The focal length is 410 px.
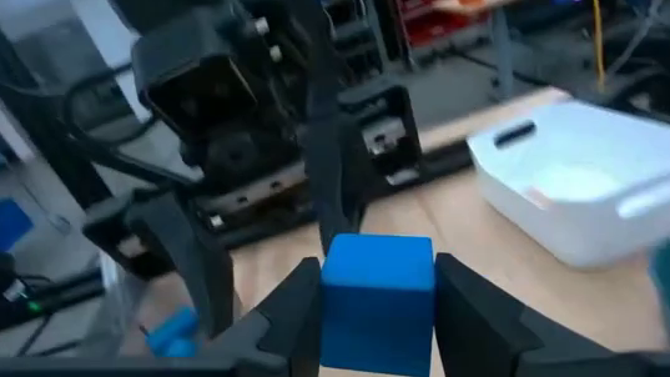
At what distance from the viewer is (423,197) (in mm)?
556

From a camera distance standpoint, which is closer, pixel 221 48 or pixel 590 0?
pixel 221 48

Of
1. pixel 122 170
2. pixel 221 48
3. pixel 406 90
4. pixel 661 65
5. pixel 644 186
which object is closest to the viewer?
pixel 221 48

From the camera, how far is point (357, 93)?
0.661ft

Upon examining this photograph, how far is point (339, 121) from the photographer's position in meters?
0.19

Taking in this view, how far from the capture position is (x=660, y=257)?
0.26 m

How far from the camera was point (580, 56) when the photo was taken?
2.93 meters

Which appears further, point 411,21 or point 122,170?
point 411,21

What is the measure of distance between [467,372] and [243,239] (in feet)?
1.80

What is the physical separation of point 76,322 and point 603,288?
0.69 metres

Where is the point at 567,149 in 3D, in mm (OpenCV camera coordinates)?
(273, -46, 477)

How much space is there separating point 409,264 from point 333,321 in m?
0.03

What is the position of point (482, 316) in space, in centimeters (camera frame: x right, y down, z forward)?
(2.6, 2.3, 7.0)

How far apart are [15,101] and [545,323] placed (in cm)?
60.0

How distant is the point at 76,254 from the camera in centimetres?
283.3

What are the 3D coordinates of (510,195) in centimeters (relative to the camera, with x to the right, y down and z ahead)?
(18.0, 0.7, 41.4)

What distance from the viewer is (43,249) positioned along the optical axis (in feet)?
10.37

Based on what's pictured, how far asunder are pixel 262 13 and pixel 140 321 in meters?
0.43

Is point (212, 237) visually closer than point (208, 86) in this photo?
No

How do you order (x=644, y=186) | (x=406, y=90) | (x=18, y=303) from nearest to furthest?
(x=406, y=90) → (x=644, y=186) → (x=18, y=303)

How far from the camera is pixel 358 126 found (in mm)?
193

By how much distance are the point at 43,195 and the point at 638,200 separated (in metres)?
4.48

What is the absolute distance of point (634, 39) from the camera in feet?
7.93
